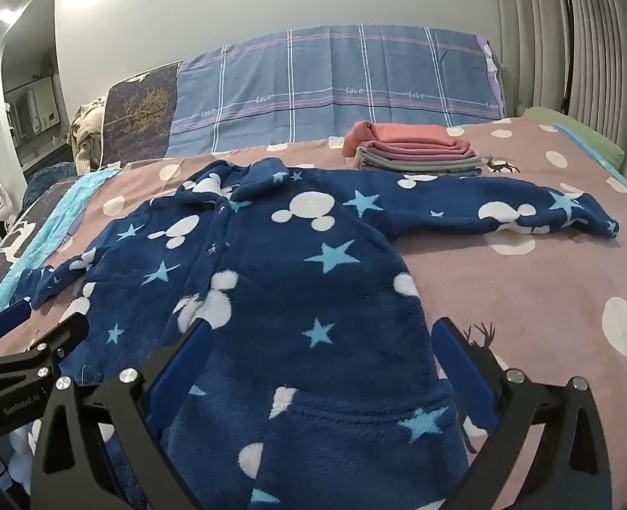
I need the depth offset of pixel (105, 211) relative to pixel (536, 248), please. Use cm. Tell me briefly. The front-to-back separation from pixel (536, 248) back to pixel (105, 211) is 33.2 centimetres.
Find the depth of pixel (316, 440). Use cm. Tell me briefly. In camera coordinates, pixel (316, 440) has a depth of 13.4 centimetres.
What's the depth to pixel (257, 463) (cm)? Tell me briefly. Seen from the camera, pixel (257, 463) lies at a depth of 12.2 centimetres.
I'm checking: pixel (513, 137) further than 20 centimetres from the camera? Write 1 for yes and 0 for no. 1
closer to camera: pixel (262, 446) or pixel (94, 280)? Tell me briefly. The nearer to the camera, of pixel (262, 446) and pixel (94, 280), is pixel (262, 446).
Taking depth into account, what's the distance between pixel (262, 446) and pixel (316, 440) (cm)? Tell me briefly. The distance separating pixel (262, 446) and pixel (316, 440) is roughly 3.3 centimetres.
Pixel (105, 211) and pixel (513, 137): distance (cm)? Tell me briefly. In the real scene, pixel (105, 211) and pixel (513, 137) are separated by 113.5 centimetres, point to point.
